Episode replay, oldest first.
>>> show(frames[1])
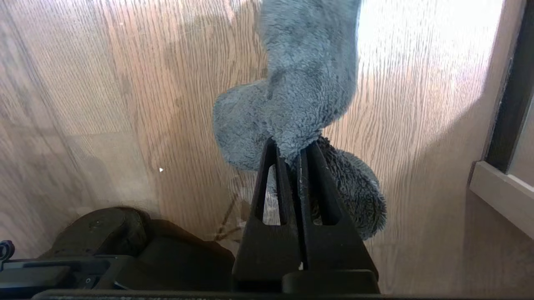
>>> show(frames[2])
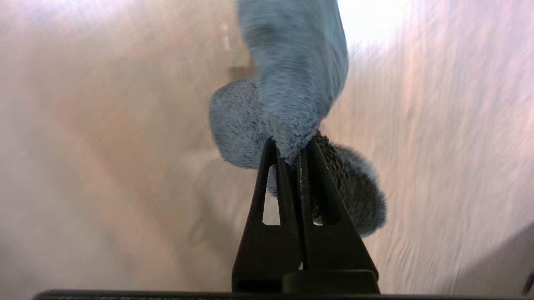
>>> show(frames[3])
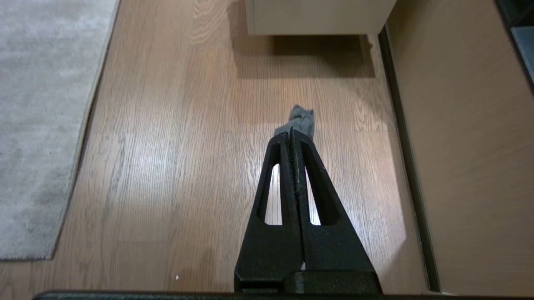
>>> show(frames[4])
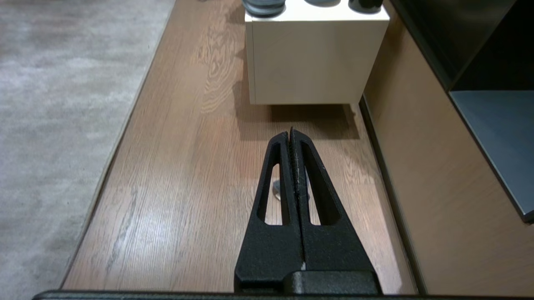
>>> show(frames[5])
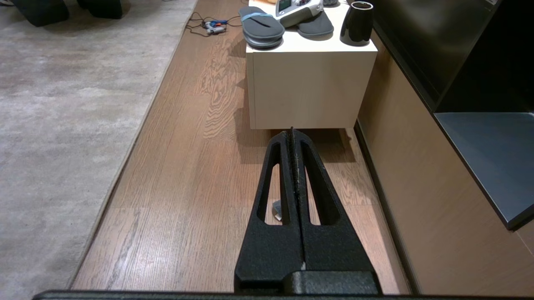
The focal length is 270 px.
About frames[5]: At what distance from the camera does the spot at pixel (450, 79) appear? 0.582m
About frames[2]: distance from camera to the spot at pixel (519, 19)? 0.260m
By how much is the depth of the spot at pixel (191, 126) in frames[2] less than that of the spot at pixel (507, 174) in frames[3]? 0.127m
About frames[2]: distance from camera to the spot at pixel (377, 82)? 0.283m
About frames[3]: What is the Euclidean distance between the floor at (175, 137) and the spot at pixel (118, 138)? 0.163m
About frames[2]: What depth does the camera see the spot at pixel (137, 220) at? 0.358m
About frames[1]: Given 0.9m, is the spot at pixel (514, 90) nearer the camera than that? Yep
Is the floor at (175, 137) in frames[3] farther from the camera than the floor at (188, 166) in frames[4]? Nope
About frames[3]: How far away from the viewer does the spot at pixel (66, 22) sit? 0.913m
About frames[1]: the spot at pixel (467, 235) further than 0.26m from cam Yep
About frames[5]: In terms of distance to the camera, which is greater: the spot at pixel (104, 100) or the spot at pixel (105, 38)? The spot at pixel (105, 38)
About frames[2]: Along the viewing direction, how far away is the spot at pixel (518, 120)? 0.306m
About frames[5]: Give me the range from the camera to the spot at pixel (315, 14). 0.830m
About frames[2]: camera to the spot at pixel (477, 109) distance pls 0.300m
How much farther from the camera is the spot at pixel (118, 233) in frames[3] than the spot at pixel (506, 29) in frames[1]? 0.269m
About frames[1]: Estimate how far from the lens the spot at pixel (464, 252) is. 0.578m
